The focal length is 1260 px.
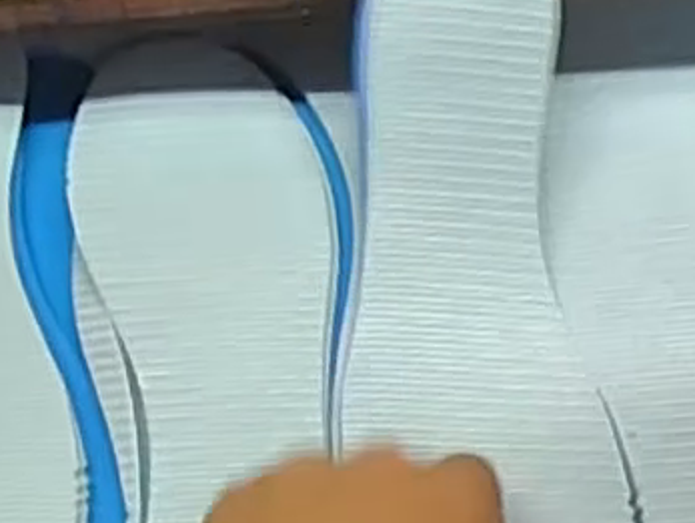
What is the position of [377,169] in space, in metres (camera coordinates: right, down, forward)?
(0.011, -0.033, 0.457)

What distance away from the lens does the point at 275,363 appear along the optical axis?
1.493 ft

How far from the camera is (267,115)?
1.672ft

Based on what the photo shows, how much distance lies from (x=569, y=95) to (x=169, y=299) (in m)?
0.164

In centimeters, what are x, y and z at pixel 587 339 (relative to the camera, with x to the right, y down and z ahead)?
(8.6, 2.8, 44.5)

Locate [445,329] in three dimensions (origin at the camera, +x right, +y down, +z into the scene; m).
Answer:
(0.035, 0.024, 0.451)

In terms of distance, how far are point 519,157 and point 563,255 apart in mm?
39

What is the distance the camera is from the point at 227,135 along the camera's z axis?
0.504 metres

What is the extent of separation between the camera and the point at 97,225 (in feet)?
1.586

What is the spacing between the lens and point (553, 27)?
44.5cm

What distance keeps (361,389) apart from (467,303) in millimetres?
50

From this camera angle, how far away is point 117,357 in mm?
454

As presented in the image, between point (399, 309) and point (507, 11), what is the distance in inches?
4.41

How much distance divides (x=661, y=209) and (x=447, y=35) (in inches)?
3.88

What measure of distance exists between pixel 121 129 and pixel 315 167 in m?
0.079

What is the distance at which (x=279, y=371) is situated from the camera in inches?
17.86

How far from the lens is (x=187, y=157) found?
0.499m

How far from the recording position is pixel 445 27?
1.464ft
